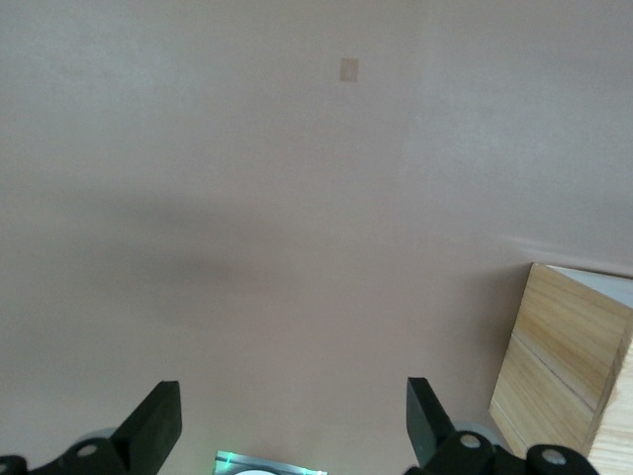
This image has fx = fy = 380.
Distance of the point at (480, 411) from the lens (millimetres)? 624 mm
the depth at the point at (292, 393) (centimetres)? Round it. 63 cm
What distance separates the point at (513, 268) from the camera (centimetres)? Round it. 57 cm
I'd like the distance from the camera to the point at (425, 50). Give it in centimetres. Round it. 51 cm
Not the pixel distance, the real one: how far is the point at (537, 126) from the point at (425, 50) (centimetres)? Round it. 19 cm
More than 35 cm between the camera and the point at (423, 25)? Yep
